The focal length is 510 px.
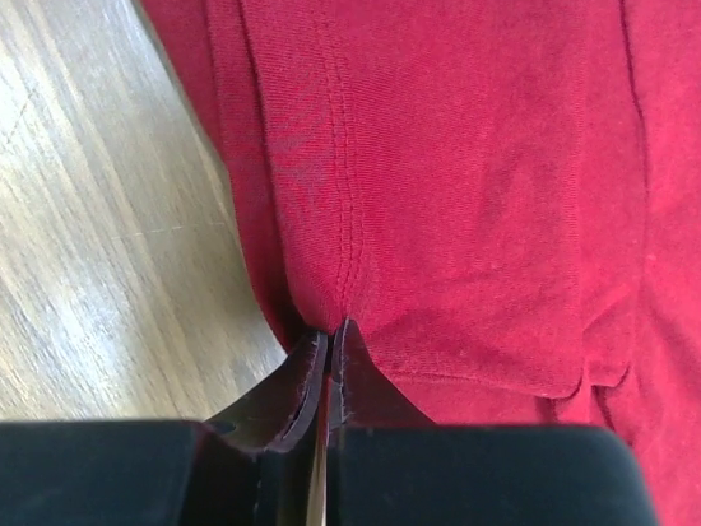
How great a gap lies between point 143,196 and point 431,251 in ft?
0.294

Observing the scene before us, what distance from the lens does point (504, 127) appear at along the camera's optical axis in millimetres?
167

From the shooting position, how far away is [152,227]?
0.143m

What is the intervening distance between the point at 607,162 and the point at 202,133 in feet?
0.488

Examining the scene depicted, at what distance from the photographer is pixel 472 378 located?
0.598 feet

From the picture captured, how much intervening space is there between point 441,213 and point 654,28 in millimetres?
108

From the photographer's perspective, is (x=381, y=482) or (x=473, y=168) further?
(x=473, y=168)

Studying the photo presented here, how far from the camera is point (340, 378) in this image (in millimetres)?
97

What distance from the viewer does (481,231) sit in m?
0.172

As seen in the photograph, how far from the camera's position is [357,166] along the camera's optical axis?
15.0 centimetres

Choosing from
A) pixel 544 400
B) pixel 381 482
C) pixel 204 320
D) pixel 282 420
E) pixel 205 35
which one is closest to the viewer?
pixel 381 482

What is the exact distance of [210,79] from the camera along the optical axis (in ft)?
0.444

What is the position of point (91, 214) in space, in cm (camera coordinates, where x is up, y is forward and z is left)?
(1.3, 13.7, 7.1)

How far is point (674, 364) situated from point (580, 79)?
14.4cm

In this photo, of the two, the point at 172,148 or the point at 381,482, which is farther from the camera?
the point at 172,148

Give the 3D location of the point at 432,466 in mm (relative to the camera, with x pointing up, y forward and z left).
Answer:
(-13, 32, -5)

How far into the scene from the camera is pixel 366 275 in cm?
15.7

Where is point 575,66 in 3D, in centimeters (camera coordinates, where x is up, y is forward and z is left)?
(6.7, 17.0, -7.6)

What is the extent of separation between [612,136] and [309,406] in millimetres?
166

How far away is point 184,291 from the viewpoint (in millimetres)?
150

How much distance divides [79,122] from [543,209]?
14.8cm

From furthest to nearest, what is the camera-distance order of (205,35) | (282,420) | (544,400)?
(544,400) → (205,35) → (282,420)

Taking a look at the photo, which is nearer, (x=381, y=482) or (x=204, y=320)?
(x=381, y=482)
